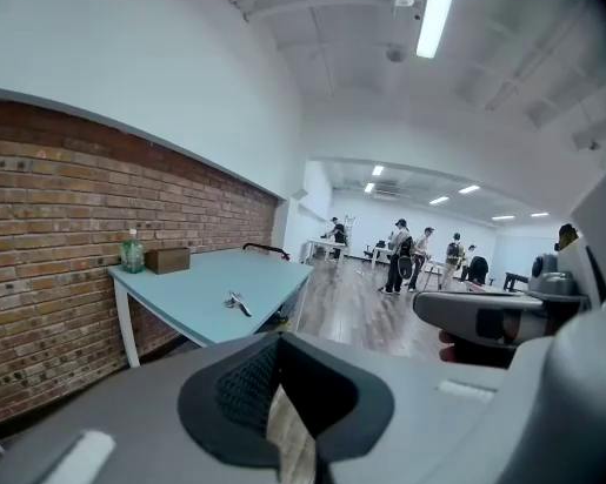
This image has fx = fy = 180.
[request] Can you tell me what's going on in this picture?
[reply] A wide-angle view of a white room with a brick wall and a pale blue table on the left, and several people standing and working in the background.
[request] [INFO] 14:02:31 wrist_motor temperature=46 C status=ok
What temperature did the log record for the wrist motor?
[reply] The log recorded a wrist motor temperature of 46 C.
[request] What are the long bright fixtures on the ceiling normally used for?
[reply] Lighting the room
[request] nearer the camera? the brown box at (170, 260) or the surface at (222, 103)
[reply] brown box at (170, 260)
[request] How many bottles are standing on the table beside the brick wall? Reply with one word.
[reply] One
